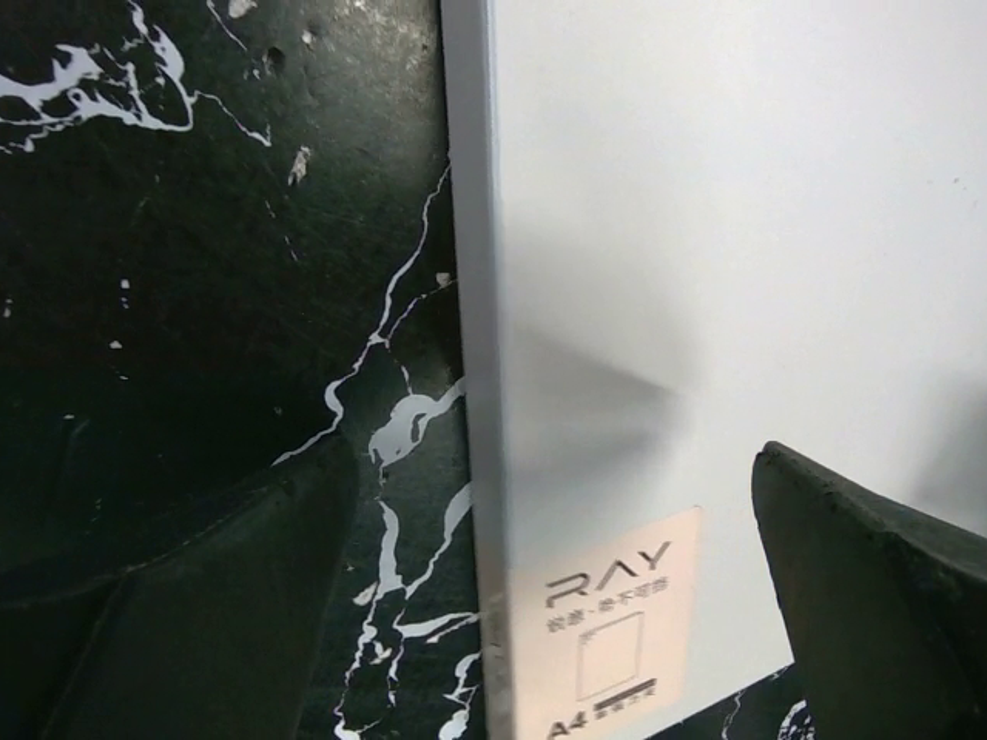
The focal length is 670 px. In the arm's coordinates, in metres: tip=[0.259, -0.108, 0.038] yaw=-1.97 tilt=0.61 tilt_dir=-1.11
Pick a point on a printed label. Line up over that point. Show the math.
Printed label: at (605, 605)
Where the gripper would land: (538, 438)
Gap right in the picture ≈ 0.021 m
Gap up in the picture ≈ -0.061 m
Picture right, in the arm's axes = (cos(yaw), sin(yaw)) = (cos(-1.97), sin(-1.97)) = (-0.389, -0.921)
Picture up, in the arm's axes = (-sin(yaw), cos(yaw)) = (0.921, -0.389)
Move = gap right × picture right + gap up × picture up = 0.021 × (-0.389, -0.921) + (-0.061) × (0.921, -0.389) = (-0.064, 0.004) m
Goal = tip + move = (0.259, -0.108) + (-0.064, 0.004) = (0.195, -0.104) m
Length of the move = √((-0.064)² + 0.004²) = 0.064 m
Lined up before the move (within 0.02 m)? 0.064 ≥ 0.02, so no
